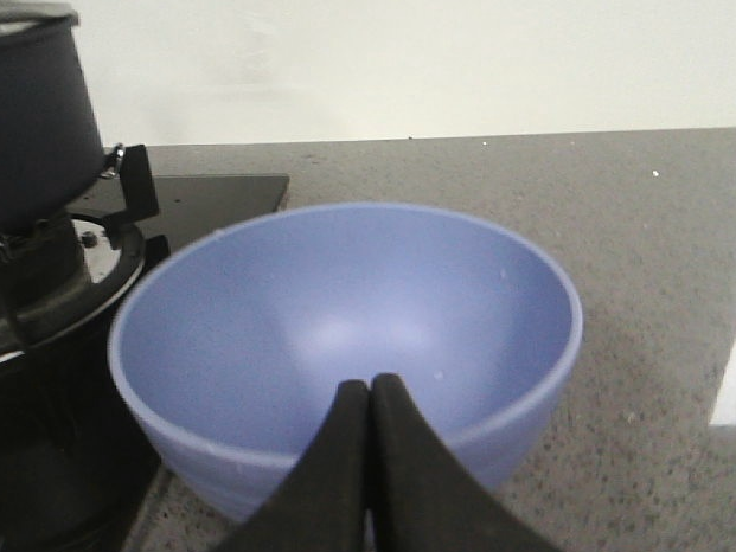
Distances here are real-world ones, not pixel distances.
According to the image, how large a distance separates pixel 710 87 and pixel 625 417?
0.46 metres

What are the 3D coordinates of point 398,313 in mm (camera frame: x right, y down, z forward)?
(14, 17, 265)

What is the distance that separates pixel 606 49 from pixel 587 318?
1.152ft

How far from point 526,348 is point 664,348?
0.11 metres

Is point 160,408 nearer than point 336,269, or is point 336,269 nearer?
point 160,408

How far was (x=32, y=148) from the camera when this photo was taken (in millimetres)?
269

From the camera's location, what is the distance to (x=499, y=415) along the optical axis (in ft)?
0.46

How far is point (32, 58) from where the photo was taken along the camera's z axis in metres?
0.26

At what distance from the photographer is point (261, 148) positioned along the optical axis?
557 millimetres

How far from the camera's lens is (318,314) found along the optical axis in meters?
0.27

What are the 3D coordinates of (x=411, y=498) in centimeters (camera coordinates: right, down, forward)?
(0.5, 2.8, 7.3)

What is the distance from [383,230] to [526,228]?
0.17m

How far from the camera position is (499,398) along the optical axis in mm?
210

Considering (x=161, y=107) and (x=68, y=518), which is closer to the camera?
(x=68, y=518)

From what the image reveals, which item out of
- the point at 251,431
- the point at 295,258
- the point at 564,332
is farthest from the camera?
the point at 295,258

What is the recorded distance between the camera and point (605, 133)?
0.55m

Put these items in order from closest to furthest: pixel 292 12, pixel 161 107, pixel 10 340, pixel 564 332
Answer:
1. pixel 564 332
2. pixel 10 340
3. pixel 292 12
4. pixel 161 107

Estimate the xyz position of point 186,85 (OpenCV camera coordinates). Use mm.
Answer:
(-172, -180, 550)

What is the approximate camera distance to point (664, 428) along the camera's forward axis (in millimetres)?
235

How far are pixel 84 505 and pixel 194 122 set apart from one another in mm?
431

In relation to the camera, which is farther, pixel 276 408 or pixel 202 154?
pixel 202 154

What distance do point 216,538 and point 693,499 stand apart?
16.6 centimetres

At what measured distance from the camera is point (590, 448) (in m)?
0.23
